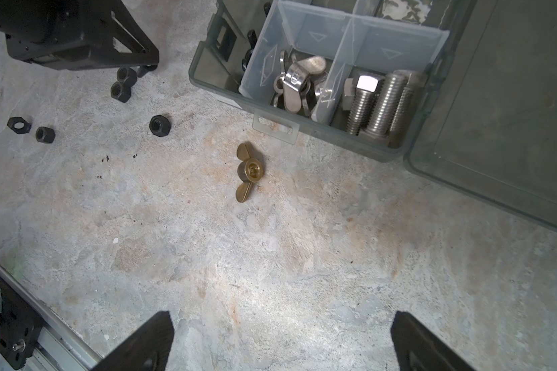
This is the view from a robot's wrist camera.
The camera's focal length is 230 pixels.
If I stand where the camera is, which way do I move my hand to go from the brass wing nut at pixel (250, 168) to the lid, left or right?
=> right
To reach the lid from the image centre, should the gripper move away from or towards the image's right edge?
=> towards
